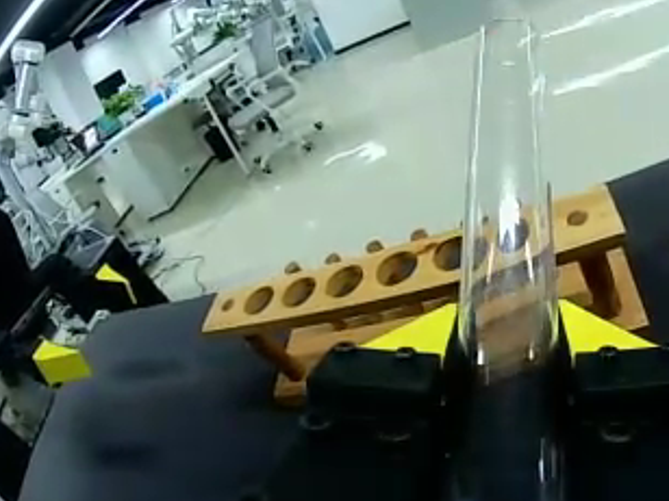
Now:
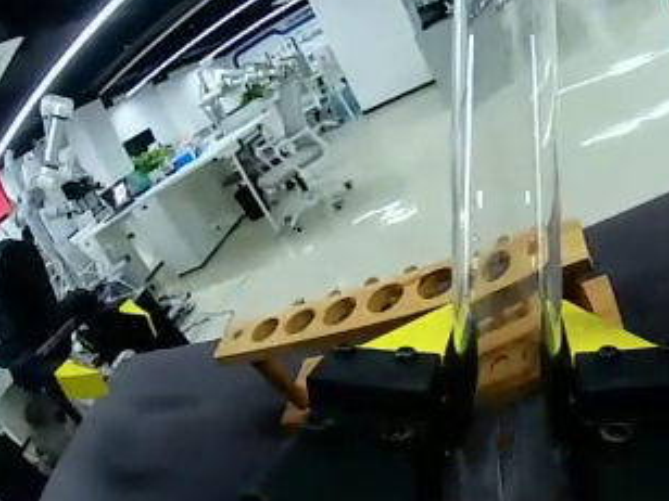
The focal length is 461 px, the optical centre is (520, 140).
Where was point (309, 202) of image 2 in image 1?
[279, 144]
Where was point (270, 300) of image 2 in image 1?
[243, 248]
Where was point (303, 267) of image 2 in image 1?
[272, 210]
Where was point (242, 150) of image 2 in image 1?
[213, 91]
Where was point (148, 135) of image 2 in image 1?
[119, 77]
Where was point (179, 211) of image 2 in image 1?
[148, 154]
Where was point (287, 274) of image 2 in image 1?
[257, 218]
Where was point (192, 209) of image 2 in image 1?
[161, 151]
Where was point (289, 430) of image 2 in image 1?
[283, 408]
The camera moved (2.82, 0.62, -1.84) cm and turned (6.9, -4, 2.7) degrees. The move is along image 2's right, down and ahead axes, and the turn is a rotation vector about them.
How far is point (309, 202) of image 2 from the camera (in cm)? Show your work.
In image 1: (279, 144)
Lens distortion: too large to triangulate
Estimated depth: about 301.7 cm
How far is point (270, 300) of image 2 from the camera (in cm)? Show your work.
In image 1: (243, 248)
Lens distortion: too large to triangulate
Estimated depth: about 210.6 cm
